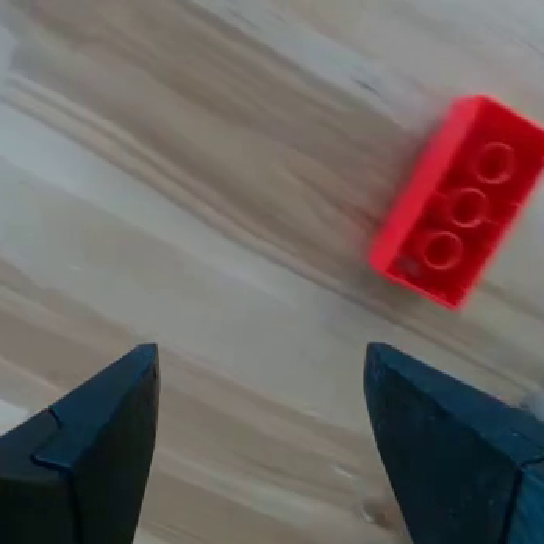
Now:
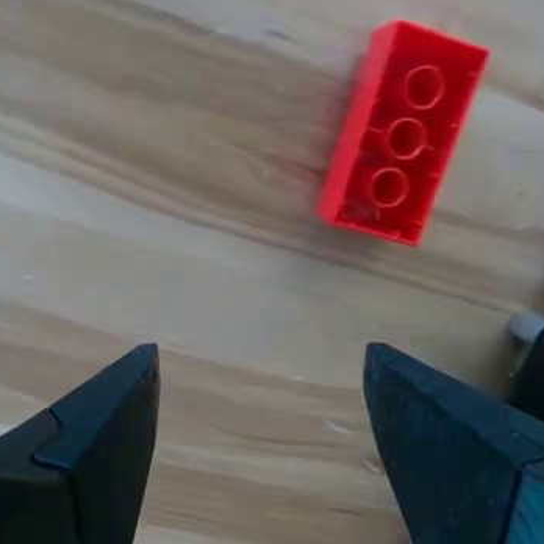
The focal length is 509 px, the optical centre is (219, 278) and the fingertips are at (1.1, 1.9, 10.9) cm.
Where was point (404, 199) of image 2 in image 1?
[454, 264]
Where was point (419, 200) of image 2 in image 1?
[469, 268]
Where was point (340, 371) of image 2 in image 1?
[350, 413]
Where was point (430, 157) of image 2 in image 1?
[488, 229]
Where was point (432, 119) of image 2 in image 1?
[496, 194]
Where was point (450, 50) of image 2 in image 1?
[527, 134]
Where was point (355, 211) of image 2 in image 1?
[404, 266]
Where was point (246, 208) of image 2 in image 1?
[297, 241]
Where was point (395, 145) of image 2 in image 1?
[456, 212]
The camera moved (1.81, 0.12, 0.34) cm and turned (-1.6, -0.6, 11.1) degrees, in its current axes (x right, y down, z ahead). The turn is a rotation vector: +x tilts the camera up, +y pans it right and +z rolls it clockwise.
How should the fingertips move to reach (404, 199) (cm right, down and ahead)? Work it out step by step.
Same point in image 1: (454, 264)
Lens distortion: small
Without the rotation = (454, 264) rotated by (1.6, 0.6, -11.1) degrees = (453, 204)
Disparity in x = 453 - 404 = 49 px
Pixels from centre = 453 - 219 = 234 px
Depth = (focal length * move right - pixels from centre * move ahead) / disparity = (509 * 1.81 - 234 * 0.34) / 49 = (921.29 - 79.56) / 49 = 841.73 / 49 = 17.2 cm
Right of the camera = (x - centre x) * depth / focal length = (404 - 219) * 17.2 / 509 = 6.3 cm
Down from the camera = (y - centre y) * depth / focal length = (199 - 278) * 17.2 / 509 = -2.7 cm
Offset = (right, down, depth) - fingertips = (6.3, -2.7, 17.2) - (1.1, 1.9, 10.9) = (5.2, -4.6, 6.3) cm
If I closed now, would that point be between the fingertips? no
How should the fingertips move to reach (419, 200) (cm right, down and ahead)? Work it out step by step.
Same point in image 1: (469, 268)
Lens distortion: small
Without the rotation = (469, 268) rotated by (1.6, 0.6, -11.1) degrees = (468, 205)
Disparity in x = 468 - 419 = 49 px
Pixels from centre = 468 - 219 = 249 px
Depth = (focal length * move right - pixels from centre * move ahead) / disparity = (509 * 1.81 - 249 * 0.34) / 49 = (921.29 - 84.66) / 49 = 836.63 / 49 = 17.1 cm
Right of the camera = (x - centre x) * depth / focal length = (419 - 219) * 17.1 / 509 = 6.7 cm
Down from the camera = (y - centre y) * depth / focal length = (200 - 278) * 17.1 / 509 = -2.6 cm
Offset = (right, down, depth) - fingertips = (6.7, -2.6, 17.1) - (1.1, 1.9, 10.9) = (5.6, -4.5, 6.2) cm
If I closed now, would that point be between the fingertips? no
